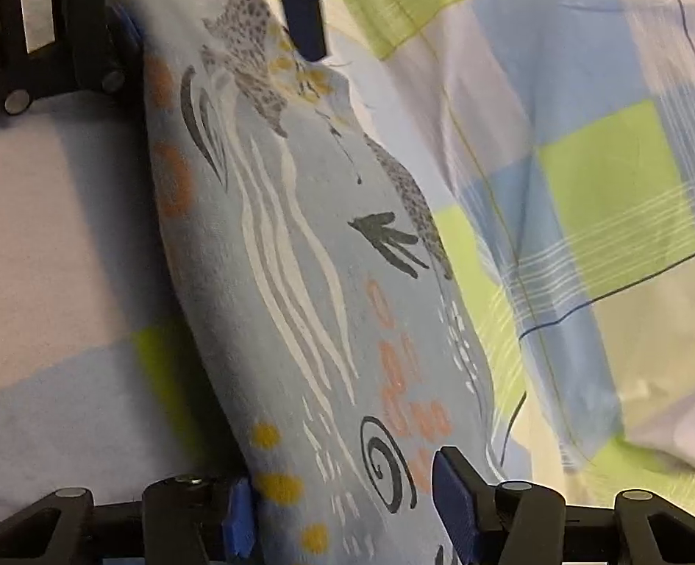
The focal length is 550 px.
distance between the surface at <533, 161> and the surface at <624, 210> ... 10 centimeters.
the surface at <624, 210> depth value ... 49 centimeters.
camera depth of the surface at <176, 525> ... 8 centimeters.
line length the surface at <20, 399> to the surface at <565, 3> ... 53 centimeters.
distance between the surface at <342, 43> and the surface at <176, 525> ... 41 centimeters.
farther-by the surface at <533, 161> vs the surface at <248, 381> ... 37 centimeters.
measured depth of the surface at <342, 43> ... 41 centimeters.
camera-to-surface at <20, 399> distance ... 10 centimeters.
